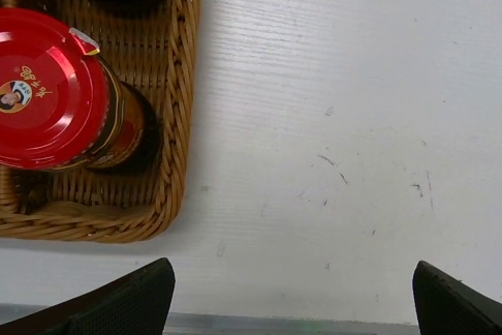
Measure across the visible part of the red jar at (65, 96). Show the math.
Physical span ≈ 5.9 cm
Edge pixels: (65, 25), (65, 168)
Apparent span = 168 − 25 = 143 px
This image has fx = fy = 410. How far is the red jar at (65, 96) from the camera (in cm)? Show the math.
Distance = focal length × physical span ÷ apparent span = 410 × 5.9 ÷ 143 = 16.9 cm
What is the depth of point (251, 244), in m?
0.34
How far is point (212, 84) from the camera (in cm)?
31.5
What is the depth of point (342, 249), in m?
0.36
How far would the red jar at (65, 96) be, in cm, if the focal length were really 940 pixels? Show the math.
Distance = focal length × physical span ÷ apparent span = 940 × 5.9 ÷ 143 = 38.8 cm
